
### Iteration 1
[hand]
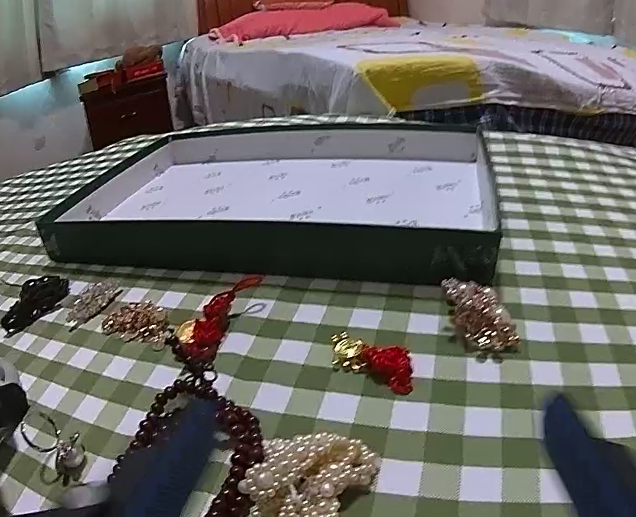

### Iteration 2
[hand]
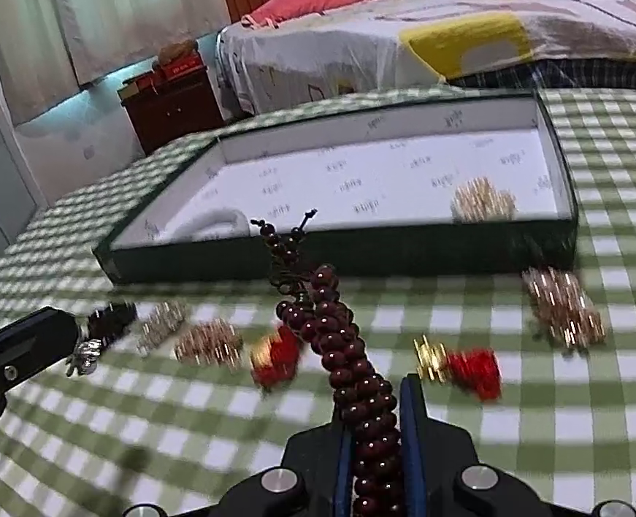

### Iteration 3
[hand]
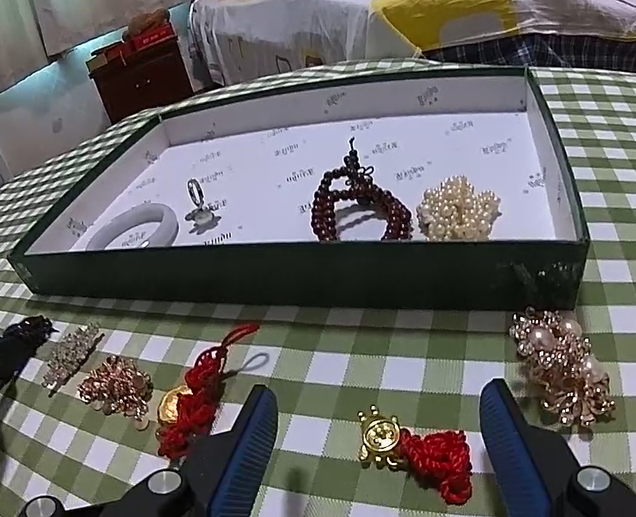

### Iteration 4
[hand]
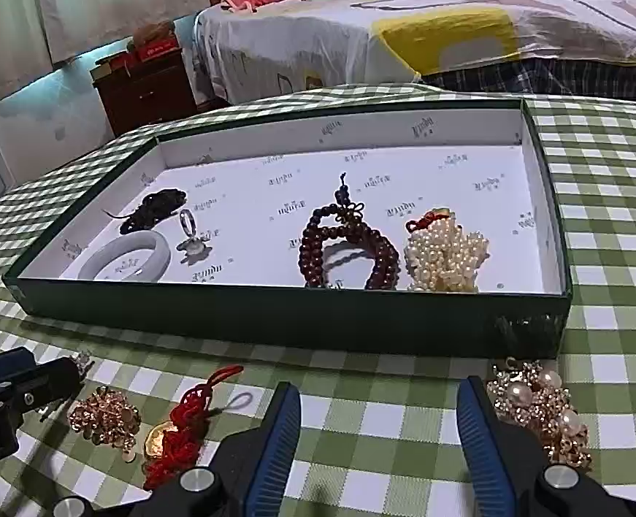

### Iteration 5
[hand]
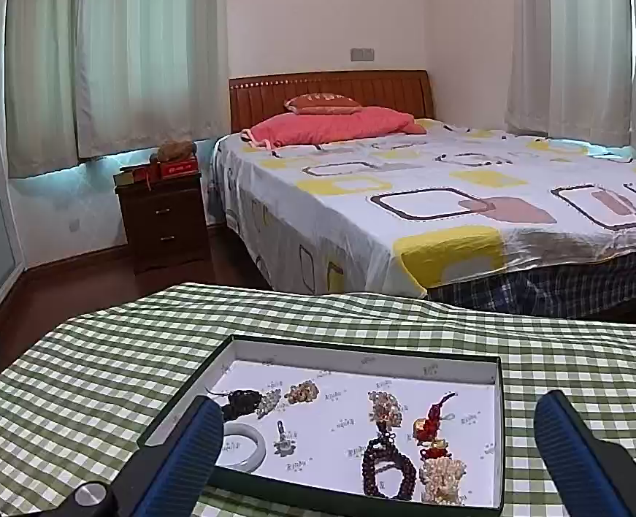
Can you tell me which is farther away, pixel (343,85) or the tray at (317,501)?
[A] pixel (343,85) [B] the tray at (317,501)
A
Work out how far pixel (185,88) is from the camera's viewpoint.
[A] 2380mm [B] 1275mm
A
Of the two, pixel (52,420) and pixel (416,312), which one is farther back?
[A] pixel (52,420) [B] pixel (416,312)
B
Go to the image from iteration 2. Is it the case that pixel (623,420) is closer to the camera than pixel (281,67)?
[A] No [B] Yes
B
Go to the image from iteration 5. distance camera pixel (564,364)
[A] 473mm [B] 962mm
A
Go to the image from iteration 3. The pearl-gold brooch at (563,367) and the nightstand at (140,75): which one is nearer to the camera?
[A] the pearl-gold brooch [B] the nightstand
A
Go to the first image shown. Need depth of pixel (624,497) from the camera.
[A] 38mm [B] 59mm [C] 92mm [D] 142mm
B
